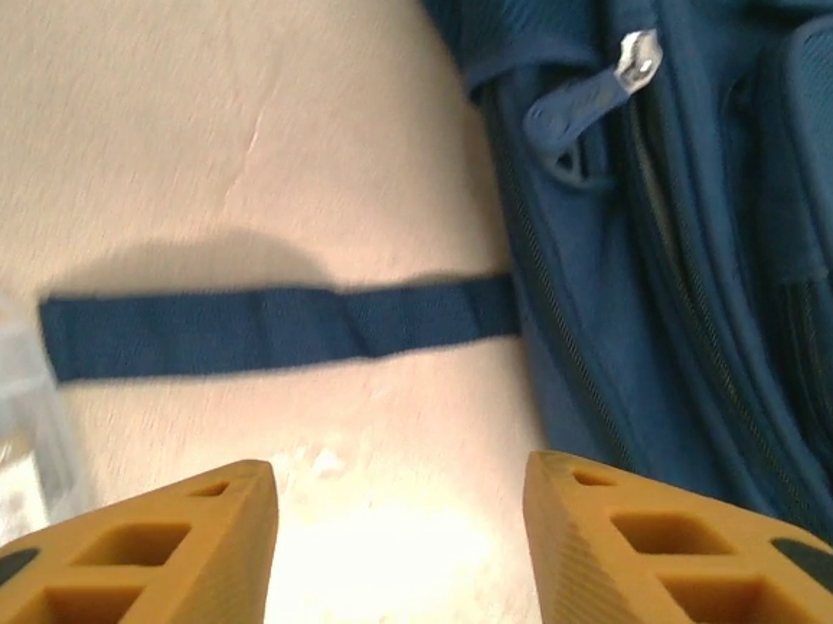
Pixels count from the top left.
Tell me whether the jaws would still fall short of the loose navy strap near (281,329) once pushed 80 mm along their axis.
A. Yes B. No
B. No
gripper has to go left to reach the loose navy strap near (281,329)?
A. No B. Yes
B. Yes
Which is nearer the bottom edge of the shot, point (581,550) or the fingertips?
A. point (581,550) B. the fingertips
A. point (581,550)
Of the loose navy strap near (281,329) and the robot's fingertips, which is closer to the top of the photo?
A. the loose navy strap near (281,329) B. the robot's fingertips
A. the loose navy strap near (281,329)
